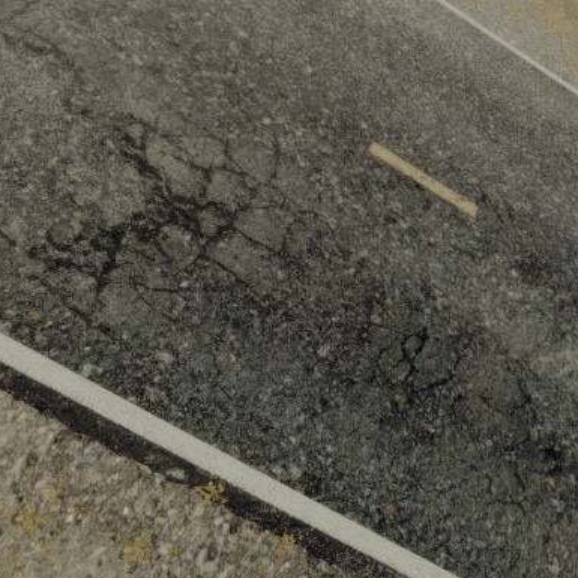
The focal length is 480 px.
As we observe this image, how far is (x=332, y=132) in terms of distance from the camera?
210 inches

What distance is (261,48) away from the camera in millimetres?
5469

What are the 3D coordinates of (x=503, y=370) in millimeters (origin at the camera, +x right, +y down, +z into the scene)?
(2266, 832, 4970)

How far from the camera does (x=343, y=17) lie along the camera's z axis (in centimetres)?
608

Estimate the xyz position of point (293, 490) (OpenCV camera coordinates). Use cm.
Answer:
(7, 161, 420)

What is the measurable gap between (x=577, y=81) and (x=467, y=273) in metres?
5.11

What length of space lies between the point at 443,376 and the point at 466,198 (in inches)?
86.1

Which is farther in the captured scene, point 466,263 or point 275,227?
point 466,263

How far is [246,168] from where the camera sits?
4905mm

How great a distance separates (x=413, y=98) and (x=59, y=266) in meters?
4.53

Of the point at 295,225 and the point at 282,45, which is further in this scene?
the point at 282,45

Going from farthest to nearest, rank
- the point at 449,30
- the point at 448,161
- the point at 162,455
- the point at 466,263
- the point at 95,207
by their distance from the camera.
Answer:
the point at 449,30, the point at 448,161, the point at 466,263, the point at 95,207, the point at 162,455

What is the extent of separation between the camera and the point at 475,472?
181 inches

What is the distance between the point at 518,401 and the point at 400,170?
2810 mm

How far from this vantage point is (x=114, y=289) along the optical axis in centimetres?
428

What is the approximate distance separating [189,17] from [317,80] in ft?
5.31

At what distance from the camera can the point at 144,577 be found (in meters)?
3.93

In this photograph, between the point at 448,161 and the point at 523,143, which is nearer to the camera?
the point at 448,161

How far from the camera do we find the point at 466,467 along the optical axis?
4.58 metres

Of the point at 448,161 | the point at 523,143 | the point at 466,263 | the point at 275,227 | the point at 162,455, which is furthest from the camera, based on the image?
the point at 523,143

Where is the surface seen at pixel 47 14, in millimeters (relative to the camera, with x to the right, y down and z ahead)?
(-2443, -2816, 4858)

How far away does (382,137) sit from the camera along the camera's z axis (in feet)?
18.1

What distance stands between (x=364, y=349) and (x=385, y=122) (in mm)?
2824
